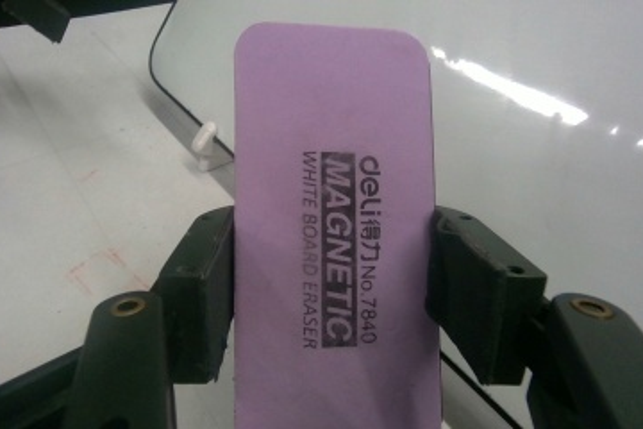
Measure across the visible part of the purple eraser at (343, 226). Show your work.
Actual size ≈ 4.5 cm
Endpoints: (236, 226), (427, 226)
Size in the image = 427 − 236 = 191 px
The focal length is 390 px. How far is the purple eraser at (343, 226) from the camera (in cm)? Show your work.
Distance from the camera = focal length × actual size ÷ size in the image = 390 × 4.5 ÷ 191 = 9.2 cm
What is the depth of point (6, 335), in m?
0.186
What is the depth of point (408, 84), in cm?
9.1
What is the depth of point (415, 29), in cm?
19.2
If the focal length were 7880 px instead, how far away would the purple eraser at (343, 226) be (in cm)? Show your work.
Distance from the camera = focal length × actual size ÷ size in the image = 7880 × 4.5 ÷ 191 = 185.7 cm
